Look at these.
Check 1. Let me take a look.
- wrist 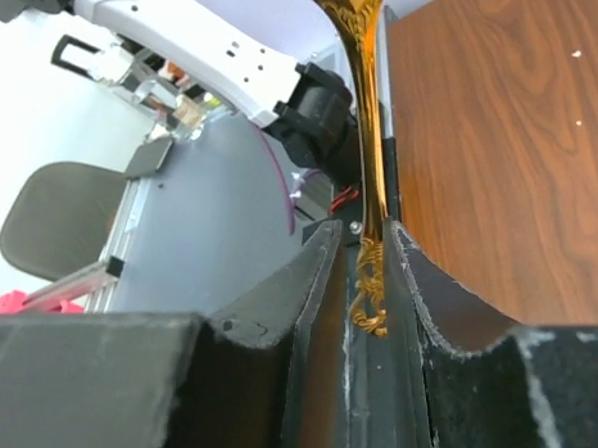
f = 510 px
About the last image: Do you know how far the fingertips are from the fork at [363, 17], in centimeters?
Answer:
6.9
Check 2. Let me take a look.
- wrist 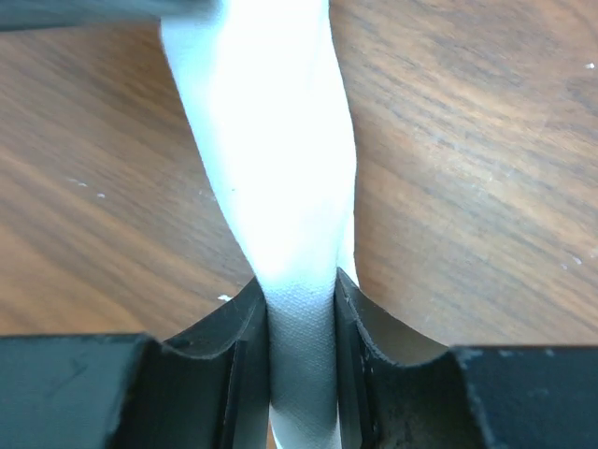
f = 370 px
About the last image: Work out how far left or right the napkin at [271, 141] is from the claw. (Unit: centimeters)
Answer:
left by 0.9
